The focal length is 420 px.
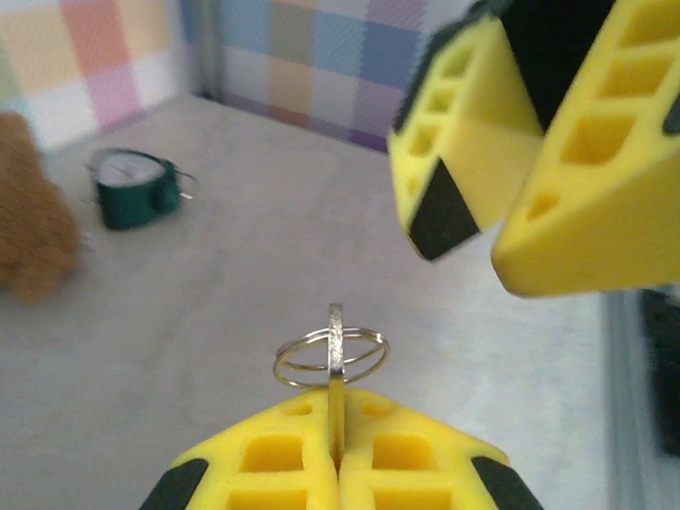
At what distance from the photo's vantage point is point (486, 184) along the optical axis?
0.116m

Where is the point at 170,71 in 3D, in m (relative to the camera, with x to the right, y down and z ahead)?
(-0.285, -0.322, 0.721)

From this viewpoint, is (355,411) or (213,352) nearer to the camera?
(355,411)

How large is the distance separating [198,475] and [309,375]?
0.978 ft

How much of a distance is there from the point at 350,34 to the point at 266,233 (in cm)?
38.6

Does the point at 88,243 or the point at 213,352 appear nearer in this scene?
the point at 213,352

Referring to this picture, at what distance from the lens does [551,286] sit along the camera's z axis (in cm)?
8.4

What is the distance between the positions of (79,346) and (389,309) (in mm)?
278

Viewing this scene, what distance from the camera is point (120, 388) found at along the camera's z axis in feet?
1.062

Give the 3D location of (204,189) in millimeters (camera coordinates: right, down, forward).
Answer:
(-167, -86, 538)

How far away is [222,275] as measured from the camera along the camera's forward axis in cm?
42.6

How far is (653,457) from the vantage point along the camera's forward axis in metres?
0.320

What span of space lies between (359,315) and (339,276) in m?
0.054

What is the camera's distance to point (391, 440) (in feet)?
0.232

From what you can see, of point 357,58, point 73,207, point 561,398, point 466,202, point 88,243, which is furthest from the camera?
point 357,58

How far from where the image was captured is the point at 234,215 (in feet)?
1.657

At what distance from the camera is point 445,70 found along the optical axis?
118 mm
